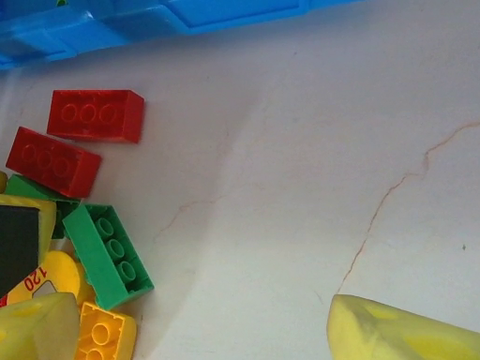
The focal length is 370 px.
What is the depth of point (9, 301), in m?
0.240
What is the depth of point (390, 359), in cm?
6.5
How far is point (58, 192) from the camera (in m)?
0.257
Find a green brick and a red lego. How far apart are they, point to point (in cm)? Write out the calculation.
Green brick: at (118, 277), depth ≈ 21.2 cm
Red lego: at (49, 161), depth ≈ 25.4 cm
Difference across the image ≈ 9.0 cm
Depth difference = 25.4 − 21.2 = 4.2 cm
Distance = √(difference across the image² + depth difference²) = √(9.0² + 4.2²) = 9.9 cm
